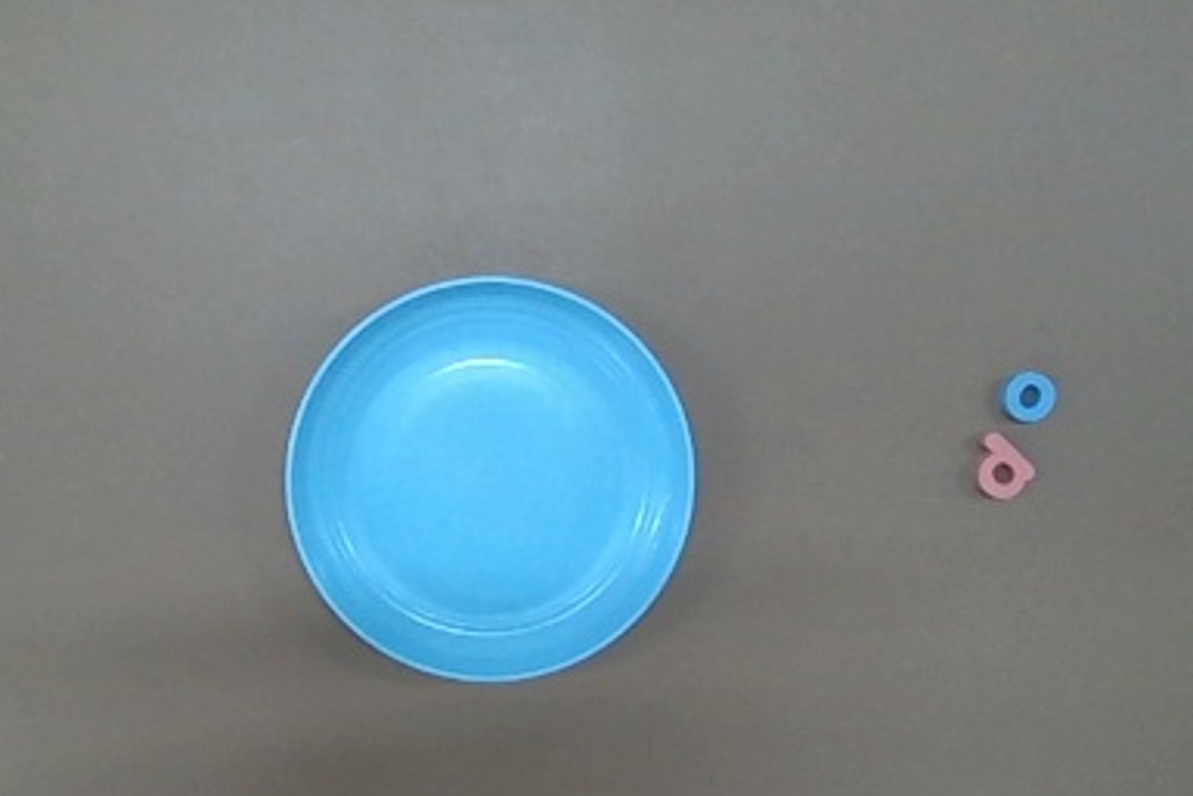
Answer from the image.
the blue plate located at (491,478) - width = 20 cm
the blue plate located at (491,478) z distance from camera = 60 cm
